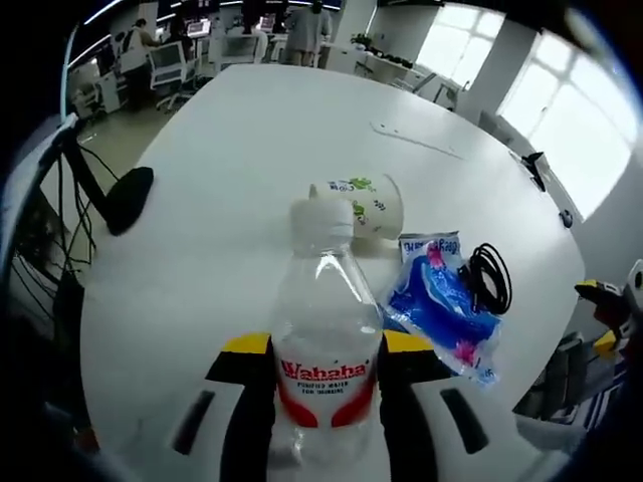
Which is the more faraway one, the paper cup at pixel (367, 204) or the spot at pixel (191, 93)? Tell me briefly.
The spot at pixel (191, 93) is deeper.
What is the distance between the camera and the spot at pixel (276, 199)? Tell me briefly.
That's 24.1 cm.
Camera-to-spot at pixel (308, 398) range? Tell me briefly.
Roughly 8.0 cm.
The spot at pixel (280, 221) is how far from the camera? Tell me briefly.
22.6 cm.
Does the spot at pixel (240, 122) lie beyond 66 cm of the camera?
no
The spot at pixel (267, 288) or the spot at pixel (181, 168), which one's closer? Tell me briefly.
The spot at pixel (267, 288) is closer.
